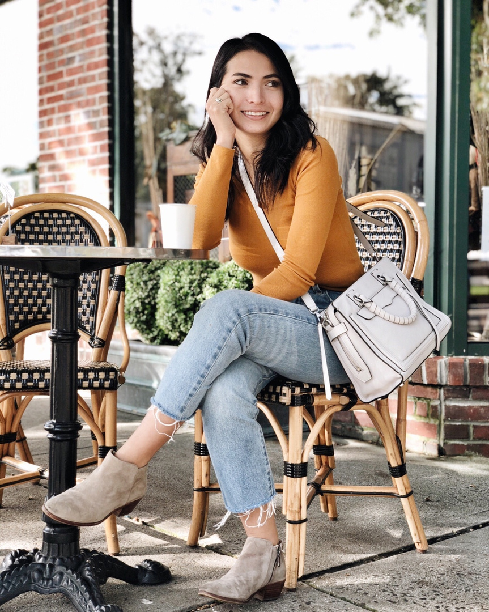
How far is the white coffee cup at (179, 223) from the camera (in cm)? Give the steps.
Opposite edges: (177, 203), (177, 248)
Physical size ≈ 11.4 cm
Size in pixels = 248 - 203 = 45 px
Focal length ≈ 710 px
Depth = focal length · physical size / size in pixels = 710 · 11.4 / 45 = 179.9 cm
